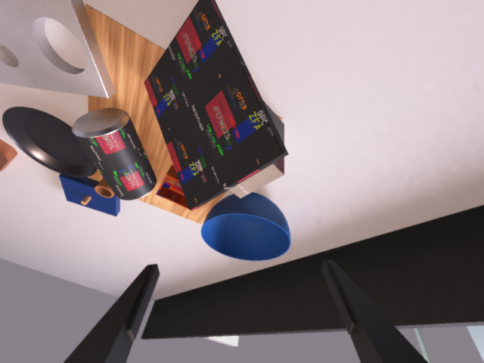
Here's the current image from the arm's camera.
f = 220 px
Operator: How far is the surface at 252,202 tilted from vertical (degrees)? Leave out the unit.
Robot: 15
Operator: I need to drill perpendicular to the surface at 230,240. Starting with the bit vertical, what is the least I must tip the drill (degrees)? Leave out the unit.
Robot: 72
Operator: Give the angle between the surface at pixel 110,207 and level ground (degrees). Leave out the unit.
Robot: 0
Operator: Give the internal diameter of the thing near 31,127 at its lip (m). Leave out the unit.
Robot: 0.132
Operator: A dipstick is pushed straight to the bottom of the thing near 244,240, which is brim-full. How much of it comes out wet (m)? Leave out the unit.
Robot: 0.066
